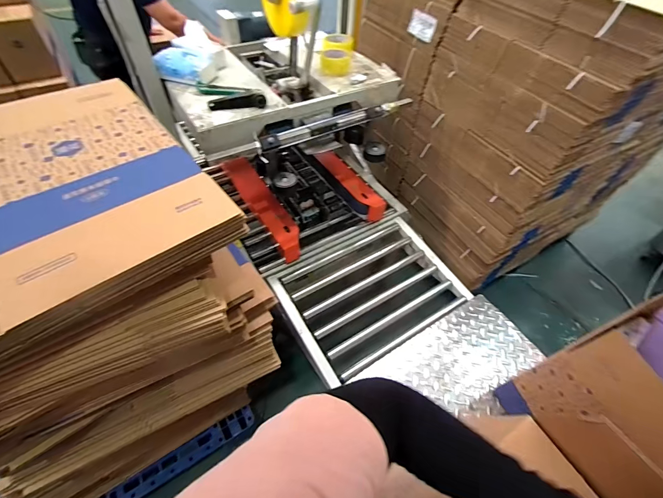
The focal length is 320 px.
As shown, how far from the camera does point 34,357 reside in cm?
45.4

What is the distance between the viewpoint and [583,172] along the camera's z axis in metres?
1.135

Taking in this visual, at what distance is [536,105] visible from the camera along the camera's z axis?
0.945 metres

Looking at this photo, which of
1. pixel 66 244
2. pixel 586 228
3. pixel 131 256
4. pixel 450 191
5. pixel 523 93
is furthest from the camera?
pixel 586 228

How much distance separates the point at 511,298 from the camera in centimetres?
175.2

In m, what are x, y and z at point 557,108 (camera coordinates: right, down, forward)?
(0.638, -0.395, 0.901)

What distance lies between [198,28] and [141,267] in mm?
943

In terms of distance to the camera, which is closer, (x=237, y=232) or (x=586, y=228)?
(x=237, y=232)

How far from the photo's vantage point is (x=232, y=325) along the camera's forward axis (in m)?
0.672

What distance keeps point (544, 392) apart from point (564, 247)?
166.0 centimetres

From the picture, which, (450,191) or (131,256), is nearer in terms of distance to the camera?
(131,256)

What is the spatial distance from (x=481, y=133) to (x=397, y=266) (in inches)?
22.00

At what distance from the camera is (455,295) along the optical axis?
1135mm

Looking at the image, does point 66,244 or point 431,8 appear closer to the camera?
point 66,244

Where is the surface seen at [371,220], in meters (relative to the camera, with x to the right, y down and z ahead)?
(0.160, -0.113, 1.260)

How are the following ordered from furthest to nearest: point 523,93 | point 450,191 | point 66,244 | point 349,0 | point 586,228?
point 586,228 → point 450,191 → point 349,0 → point 523,93 → point 66,244

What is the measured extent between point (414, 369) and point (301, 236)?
612mm

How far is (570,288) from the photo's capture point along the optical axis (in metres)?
1.962

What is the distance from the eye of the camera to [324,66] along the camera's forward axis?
3.464 feet

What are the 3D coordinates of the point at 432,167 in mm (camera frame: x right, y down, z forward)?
(448, -362, 1421)

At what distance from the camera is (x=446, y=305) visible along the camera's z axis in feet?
3.586

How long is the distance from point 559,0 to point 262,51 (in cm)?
95.1

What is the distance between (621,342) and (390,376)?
53.9 cm
